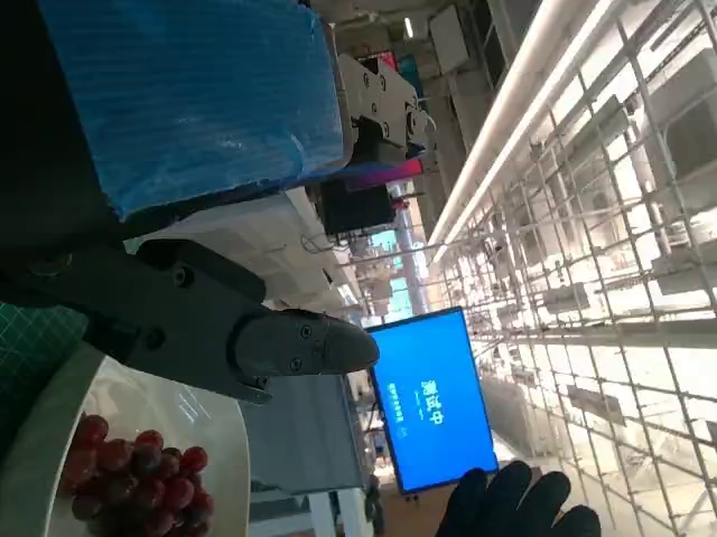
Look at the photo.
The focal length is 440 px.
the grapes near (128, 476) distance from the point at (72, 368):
0.070 m.
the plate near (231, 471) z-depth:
0.412 m.
